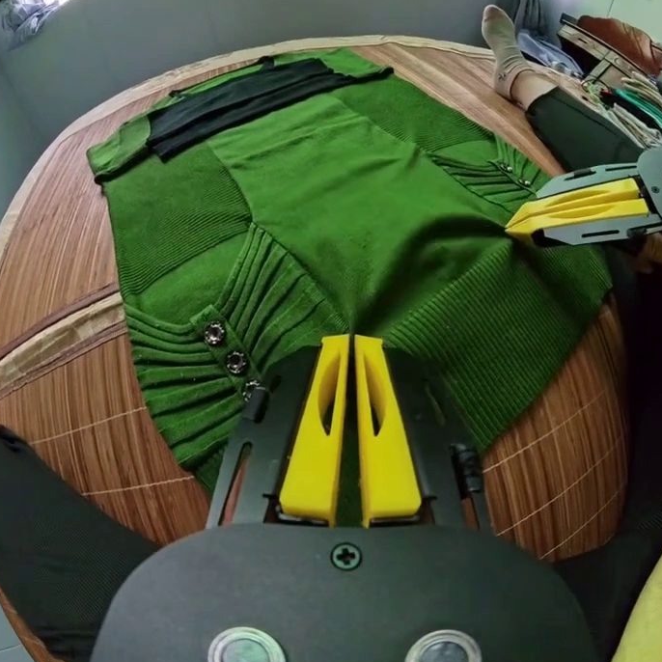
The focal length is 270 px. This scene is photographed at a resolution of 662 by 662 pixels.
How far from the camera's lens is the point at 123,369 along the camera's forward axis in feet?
0.659

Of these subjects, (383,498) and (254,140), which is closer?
(383,498)

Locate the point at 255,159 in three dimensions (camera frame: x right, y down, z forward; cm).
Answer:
(-9.1, -20.2, 28.1)

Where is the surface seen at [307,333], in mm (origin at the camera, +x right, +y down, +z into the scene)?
(-17, 2, 195)

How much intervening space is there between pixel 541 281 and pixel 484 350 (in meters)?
0.100

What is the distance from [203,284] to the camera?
0.216 m

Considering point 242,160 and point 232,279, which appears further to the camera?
point 242,160

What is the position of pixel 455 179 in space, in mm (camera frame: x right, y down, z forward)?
(134, -168, 256)

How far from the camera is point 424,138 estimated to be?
0.955 ft

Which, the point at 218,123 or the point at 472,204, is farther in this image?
the point at 218,123

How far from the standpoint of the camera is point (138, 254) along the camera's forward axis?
9.35 inches

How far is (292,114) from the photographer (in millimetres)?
323

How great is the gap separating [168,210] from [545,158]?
54.3 cm

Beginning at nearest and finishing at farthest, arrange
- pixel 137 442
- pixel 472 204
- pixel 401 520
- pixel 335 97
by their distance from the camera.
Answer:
pixel 401 520
pixel 137 442
pixel 472 204
pixel 335 97

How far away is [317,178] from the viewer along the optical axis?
260 millimetres

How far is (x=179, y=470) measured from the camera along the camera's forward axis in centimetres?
17.4

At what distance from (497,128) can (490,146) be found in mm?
92

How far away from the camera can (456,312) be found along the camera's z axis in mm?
196

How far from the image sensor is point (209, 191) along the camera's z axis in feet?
0.868

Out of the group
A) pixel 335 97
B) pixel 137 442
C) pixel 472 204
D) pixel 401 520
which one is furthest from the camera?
pixel 335 97

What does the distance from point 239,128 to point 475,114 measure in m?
0.380

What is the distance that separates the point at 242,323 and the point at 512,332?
0.703 feet

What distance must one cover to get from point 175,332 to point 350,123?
0.335 m
